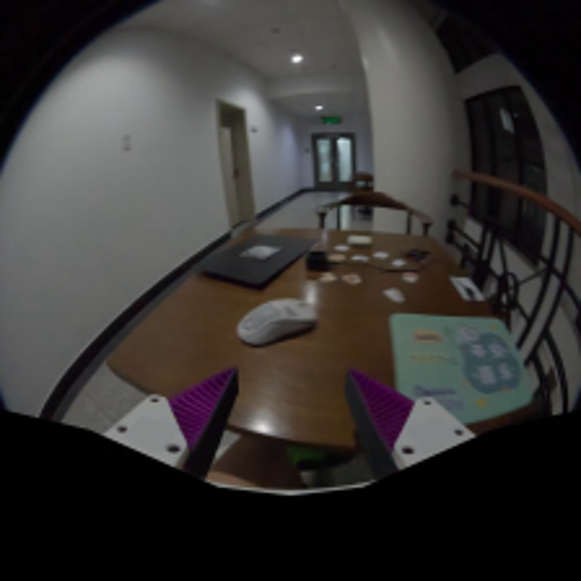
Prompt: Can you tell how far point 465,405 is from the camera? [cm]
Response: 18.6 cm

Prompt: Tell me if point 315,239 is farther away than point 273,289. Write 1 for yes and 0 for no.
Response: 1

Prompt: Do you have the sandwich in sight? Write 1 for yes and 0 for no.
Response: 0

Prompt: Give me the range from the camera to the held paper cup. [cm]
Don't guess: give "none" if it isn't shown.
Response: none

